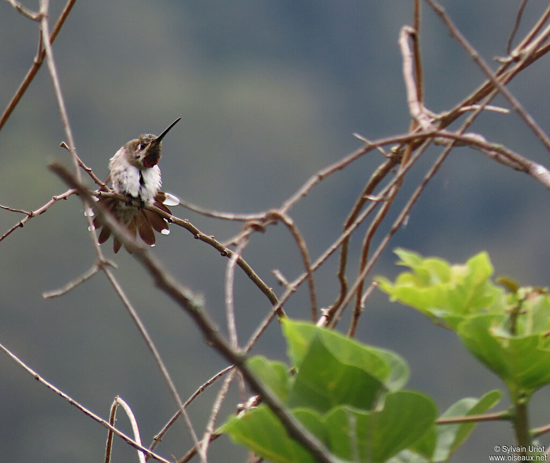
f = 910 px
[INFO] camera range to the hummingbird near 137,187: 0.46 m
